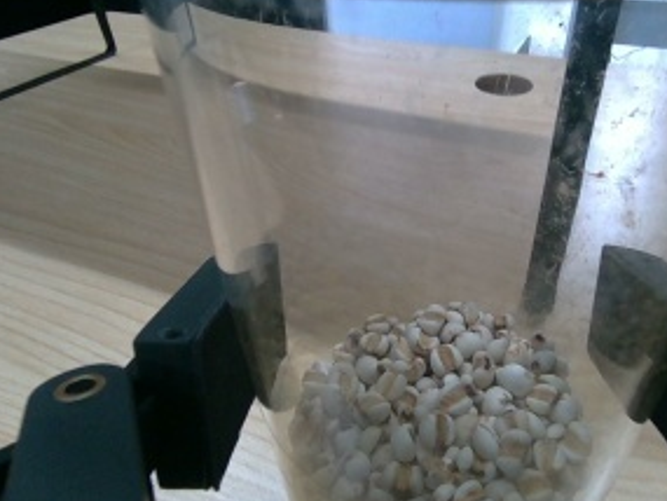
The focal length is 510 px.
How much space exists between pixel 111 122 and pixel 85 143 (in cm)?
3.4

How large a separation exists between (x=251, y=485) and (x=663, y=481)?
0.129 metres

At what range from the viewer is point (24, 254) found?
0.273 metres

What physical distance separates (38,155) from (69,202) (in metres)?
0.078

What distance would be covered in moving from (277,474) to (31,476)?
0.123 metres

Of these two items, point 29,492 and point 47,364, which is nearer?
point 29,492

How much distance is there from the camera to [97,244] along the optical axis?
0.902ft

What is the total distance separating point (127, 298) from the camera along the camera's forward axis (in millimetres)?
239

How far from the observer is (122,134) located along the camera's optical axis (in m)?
0.380

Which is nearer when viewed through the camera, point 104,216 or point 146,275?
point 146,275

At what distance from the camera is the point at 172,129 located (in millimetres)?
379

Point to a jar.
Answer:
(424, 317)

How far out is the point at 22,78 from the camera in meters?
0.493

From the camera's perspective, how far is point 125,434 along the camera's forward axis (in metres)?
0.059

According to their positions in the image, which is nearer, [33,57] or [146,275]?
[146,275]

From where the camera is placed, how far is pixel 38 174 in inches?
13.40

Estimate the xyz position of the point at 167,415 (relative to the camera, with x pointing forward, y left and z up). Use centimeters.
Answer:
(7.4, 2.3, -2.3)

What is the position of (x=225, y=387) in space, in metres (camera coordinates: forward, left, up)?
(0.079, 0.016, -0.021)
